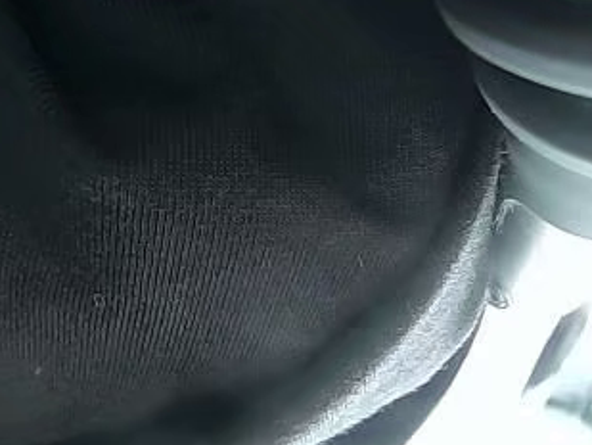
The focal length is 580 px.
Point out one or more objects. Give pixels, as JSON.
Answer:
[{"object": "black cloth", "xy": [104, 227]}]

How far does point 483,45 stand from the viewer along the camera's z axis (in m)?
0.078

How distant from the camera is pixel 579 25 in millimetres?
69

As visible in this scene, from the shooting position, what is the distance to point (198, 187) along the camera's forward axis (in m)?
0.073

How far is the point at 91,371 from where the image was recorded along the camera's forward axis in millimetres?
81

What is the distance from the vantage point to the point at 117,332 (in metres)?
0.078

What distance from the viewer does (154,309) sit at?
0.077 meters

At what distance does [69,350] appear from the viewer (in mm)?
79

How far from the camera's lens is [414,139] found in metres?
0.080
